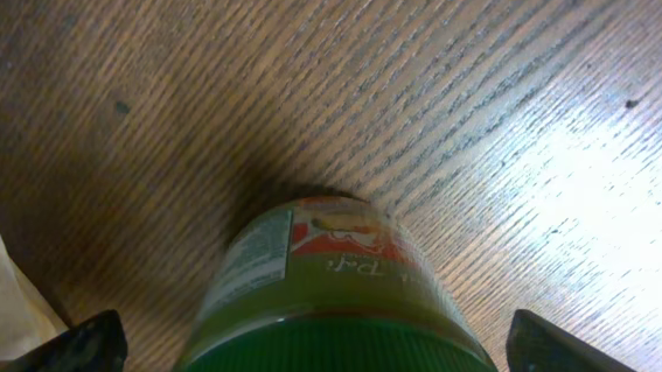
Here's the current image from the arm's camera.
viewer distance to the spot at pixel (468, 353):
61 millimetres
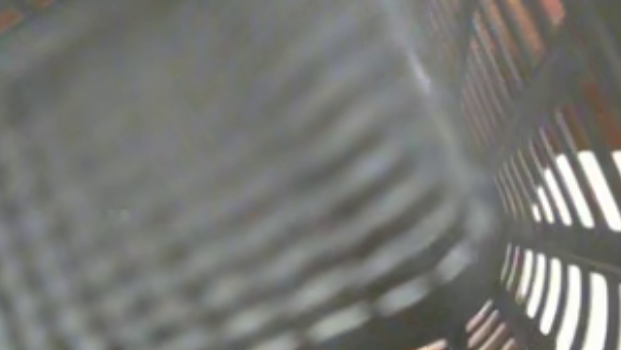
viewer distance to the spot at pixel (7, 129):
377 millimetres
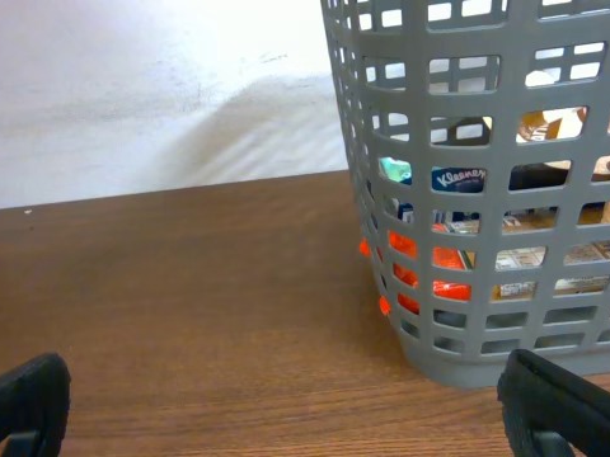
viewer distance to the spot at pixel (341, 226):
484 millimetres
